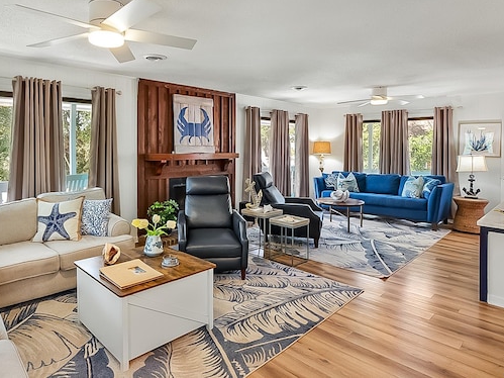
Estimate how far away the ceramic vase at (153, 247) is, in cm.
280.3
